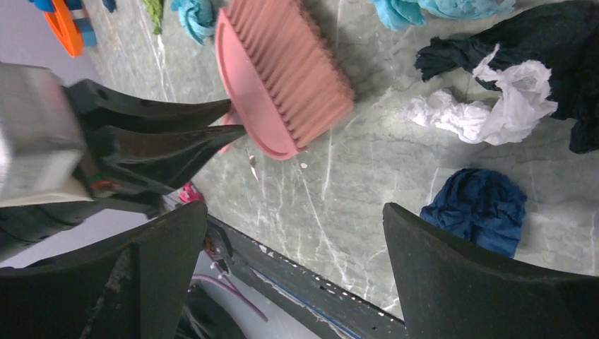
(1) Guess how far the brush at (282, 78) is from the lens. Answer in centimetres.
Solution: 19.7 centimetres
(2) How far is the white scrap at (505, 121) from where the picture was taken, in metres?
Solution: 0.097 metres
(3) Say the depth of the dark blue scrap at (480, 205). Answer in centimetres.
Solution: 14.4 centimetres
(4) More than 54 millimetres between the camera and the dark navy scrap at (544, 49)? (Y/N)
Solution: Y
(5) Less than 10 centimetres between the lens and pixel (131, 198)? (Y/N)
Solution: N
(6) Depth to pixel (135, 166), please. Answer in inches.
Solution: 7.5 inches
